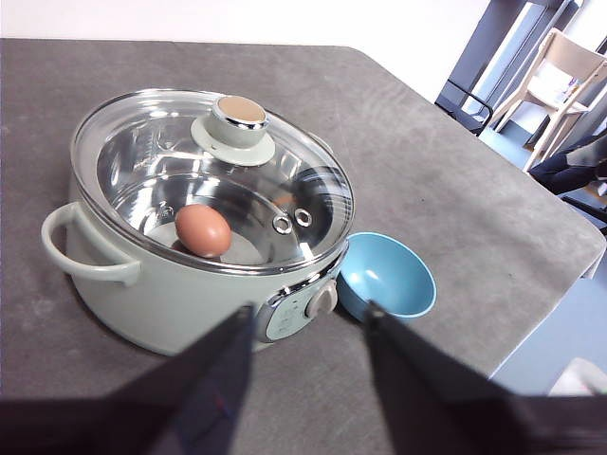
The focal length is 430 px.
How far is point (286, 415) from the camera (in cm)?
38.2
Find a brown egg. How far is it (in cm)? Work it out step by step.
Position in the image: (205, 232)
Edges: (181, 208), (224, 252)
Span in pixels = √((224 - 181)² + (252 - 208)²) = 62 px
Physical span ≈ 5.7 cm
Depth = focal length × physical span / span in pixels = 430 × 5.7 / 62 = 39.5 cm
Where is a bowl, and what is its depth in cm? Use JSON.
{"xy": [382, 272], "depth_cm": 51.9}
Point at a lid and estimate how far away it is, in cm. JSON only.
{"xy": [155, 152], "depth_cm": 41.5}
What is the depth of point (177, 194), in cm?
45.3
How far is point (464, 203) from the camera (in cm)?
75.8
